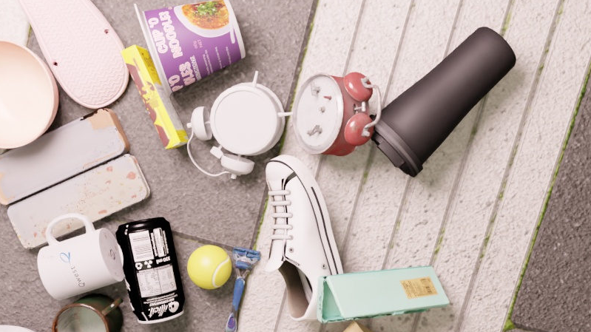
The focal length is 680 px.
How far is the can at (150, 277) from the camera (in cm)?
100.5
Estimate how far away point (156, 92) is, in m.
0.962
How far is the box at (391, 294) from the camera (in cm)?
95.0
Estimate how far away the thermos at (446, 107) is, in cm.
93.8
